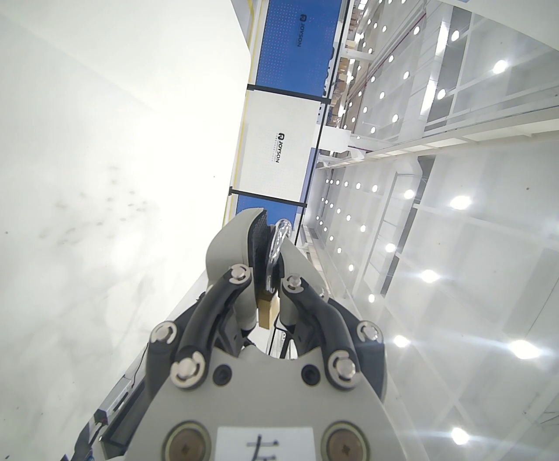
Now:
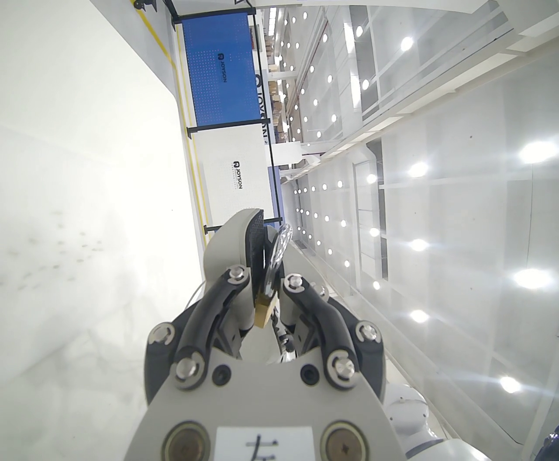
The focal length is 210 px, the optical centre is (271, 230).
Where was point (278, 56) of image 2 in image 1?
[360, 34]
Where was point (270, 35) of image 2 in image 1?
[360, 8]
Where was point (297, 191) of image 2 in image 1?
[329, 180]
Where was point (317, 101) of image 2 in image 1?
[384, 95]
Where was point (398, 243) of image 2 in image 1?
[409, 267]
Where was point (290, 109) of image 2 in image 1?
[353, 94]
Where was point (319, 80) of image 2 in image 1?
[394, 73]
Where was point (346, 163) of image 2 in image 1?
[389, 169]
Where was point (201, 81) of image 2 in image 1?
[274, 37]
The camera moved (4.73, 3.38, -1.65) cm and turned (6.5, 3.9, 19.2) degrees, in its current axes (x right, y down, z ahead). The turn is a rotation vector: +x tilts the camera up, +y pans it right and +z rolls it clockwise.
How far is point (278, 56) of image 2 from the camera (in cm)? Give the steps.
Same point in image 1: (360, 34)
Lens distortion: too large to triangulate
Depth by eye ~ 692.1 cm
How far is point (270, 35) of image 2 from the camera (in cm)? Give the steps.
Same point in image 1: (360, 8)
Lens distortion: too large to triangulate
Depth by eye ~ 658.0 cm
